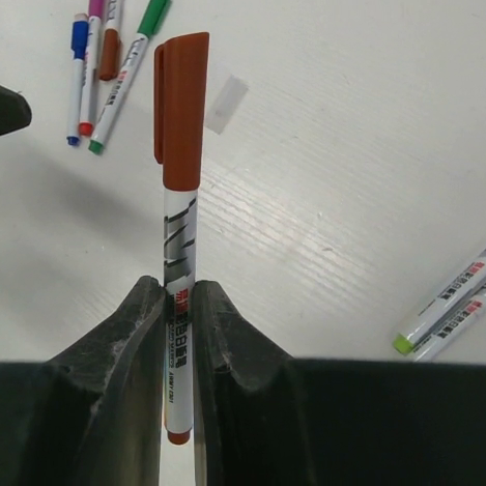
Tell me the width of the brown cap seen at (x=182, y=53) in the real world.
~0.5 inches
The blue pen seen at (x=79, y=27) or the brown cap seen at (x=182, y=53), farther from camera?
The blue pen
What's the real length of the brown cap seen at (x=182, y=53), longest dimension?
~1.6 inches
